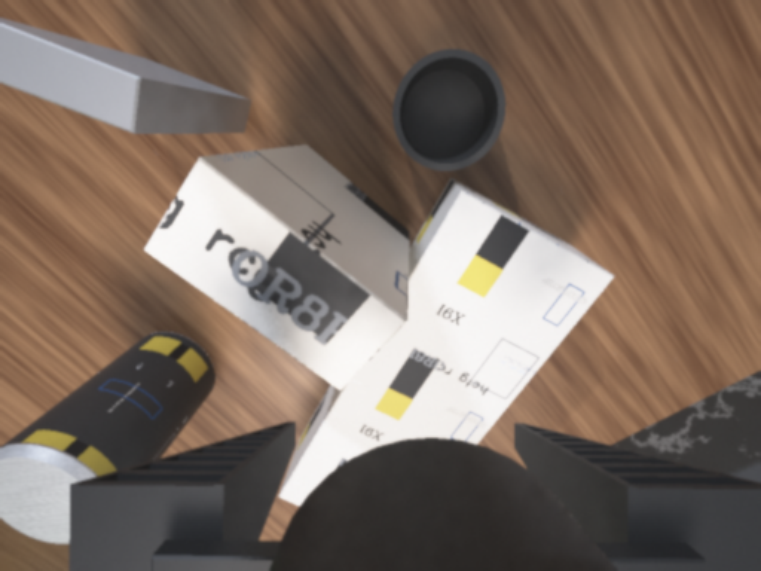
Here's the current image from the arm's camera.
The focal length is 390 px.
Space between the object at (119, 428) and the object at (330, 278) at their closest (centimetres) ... 12.8 cm
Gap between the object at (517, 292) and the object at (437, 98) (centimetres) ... 0.8 cm
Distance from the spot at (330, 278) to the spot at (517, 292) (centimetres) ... 11.7 cm
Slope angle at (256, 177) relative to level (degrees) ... 90°
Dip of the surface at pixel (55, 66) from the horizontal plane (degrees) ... 0°
